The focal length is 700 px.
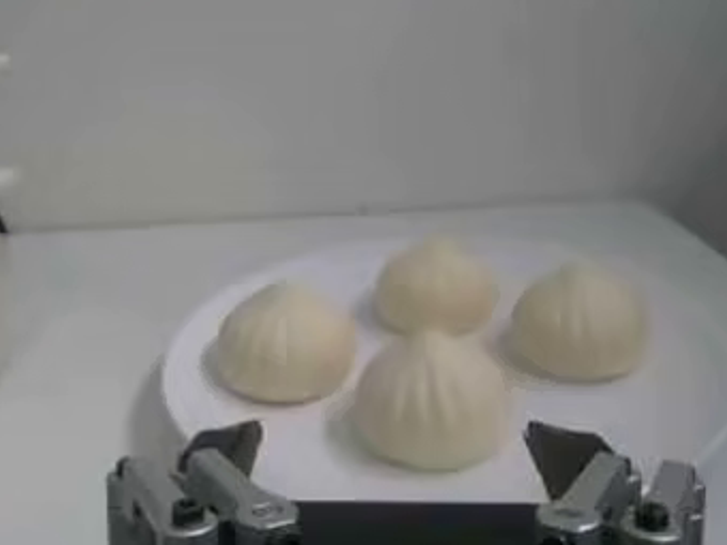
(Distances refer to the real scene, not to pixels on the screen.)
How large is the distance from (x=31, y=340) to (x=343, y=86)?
0.328m

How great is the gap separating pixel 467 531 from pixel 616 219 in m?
0.569

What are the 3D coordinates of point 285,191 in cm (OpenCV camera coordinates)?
(-7.3, -7.6, 65.1)

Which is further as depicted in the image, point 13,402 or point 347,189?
point 347,189

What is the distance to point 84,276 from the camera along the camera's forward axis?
607 millimetres

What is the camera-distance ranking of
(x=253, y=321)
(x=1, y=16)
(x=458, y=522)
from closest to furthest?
1. (x=458, y=522)
2. (x=253, y=321)
3. (x=1, y=16)

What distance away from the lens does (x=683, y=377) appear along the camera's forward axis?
398 mm

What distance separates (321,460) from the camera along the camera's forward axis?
34.7cm

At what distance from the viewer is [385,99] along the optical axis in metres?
0.623

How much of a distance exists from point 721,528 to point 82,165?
22.23 inches

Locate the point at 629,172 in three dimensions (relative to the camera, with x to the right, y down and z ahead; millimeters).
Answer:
(253, -96, 665)

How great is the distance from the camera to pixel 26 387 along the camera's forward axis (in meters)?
0.444

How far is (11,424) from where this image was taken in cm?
40.7

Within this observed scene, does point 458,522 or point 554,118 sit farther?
point 554,118

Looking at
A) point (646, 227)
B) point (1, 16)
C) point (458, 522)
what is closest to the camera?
point (458, 522)

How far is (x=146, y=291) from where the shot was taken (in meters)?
0.577

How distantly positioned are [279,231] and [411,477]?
375 mm

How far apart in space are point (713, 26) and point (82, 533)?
2.058 ft

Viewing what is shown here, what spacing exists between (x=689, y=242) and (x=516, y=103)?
19.8cm

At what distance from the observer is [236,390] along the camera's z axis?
390 mm

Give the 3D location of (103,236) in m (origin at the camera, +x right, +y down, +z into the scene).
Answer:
(-0.253, -0.036, 0.681)

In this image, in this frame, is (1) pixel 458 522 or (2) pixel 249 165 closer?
(1) pixel 458 522

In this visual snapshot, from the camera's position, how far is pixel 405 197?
66.1 centimetres
